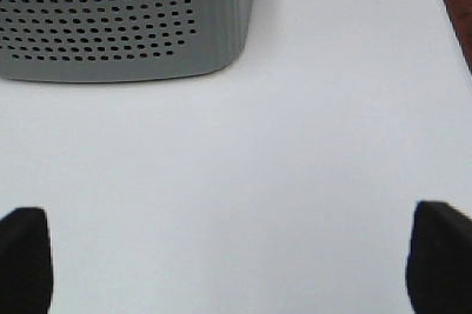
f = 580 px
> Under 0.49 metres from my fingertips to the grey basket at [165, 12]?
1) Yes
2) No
1)
